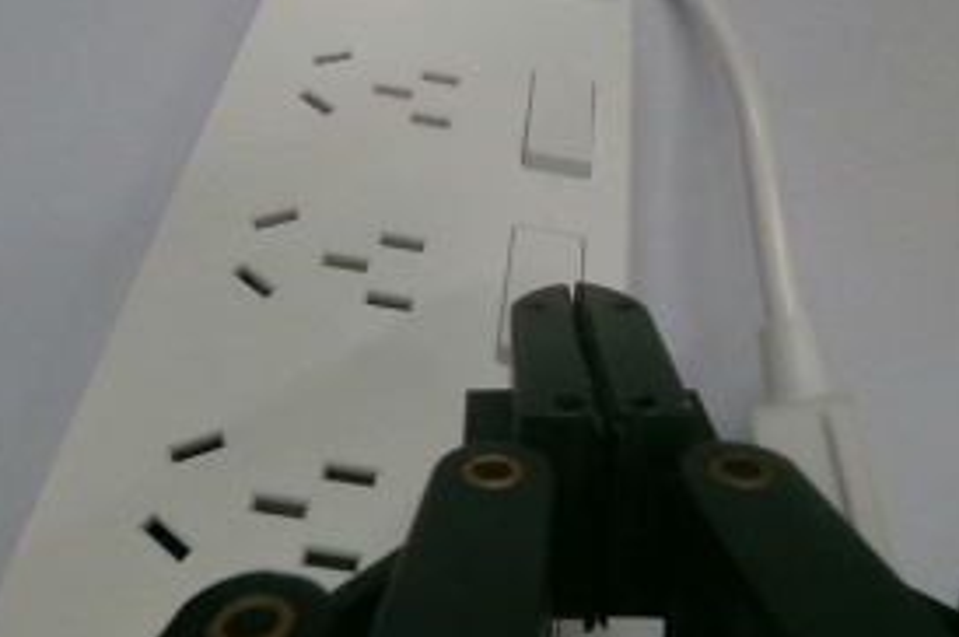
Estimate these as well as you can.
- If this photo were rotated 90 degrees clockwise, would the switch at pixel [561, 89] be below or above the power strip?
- below
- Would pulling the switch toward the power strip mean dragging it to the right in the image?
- no
